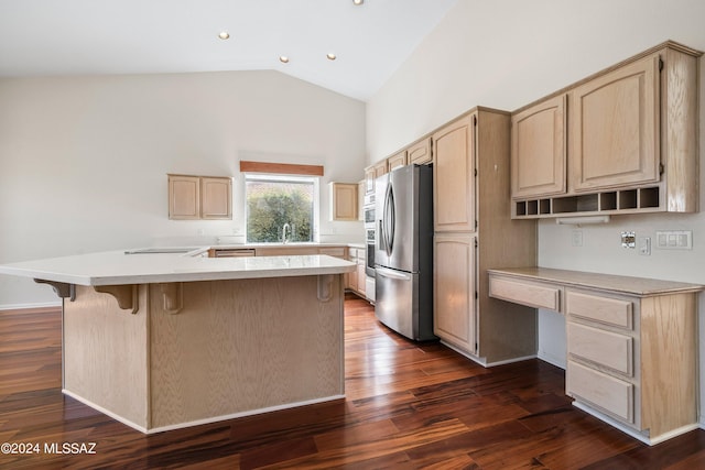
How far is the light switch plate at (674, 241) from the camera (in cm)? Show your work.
Edge pixels: (656, 239), (692, 239)
Physical size ≈ 20.4 cm
Size in the image = 692 - 656 = 36 px
Focal length ≈ 320 px
Depth = focal length · physical size / size in the image = 320 · 20.4 / 36 = 181.3 cm
